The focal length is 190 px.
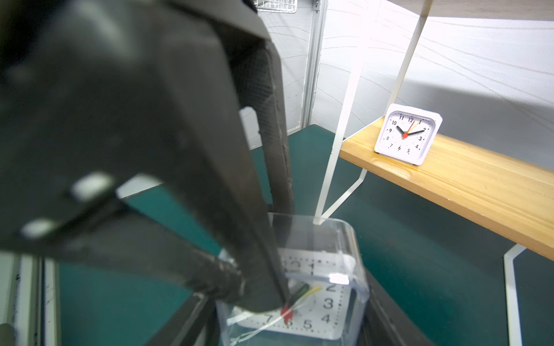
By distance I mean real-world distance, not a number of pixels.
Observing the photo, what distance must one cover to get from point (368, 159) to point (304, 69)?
503 millimetres

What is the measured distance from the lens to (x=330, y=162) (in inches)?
11.00

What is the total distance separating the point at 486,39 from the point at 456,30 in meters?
0.058

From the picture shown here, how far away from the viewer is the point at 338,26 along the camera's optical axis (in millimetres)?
579

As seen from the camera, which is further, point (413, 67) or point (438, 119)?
point (413, 67)

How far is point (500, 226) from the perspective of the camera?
0.195 metres

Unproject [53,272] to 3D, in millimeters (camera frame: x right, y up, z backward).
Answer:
(-322, -135, -271)

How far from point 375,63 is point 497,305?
53.4 cm

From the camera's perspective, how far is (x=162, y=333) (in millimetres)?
57

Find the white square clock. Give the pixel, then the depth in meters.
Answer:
(408, 137), 0.241 meters

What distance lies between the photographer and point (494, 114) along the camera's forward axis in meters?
0.414

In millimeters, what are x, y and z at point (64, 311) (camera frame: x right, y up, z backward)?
(-268, -163, -237)

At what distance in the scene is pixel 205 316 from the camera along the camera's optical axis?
71mm

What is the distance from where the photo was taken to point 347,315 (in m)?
0.075

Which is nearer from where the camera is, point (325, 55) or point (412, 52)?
point (412, 52)

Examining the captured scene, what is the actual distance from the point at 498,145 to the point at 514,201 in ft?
1.066

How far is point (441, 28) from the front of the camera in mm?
429

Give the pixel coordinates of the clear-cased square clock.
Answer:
(327, 302)

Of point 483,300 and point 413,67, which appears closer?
point 483,300
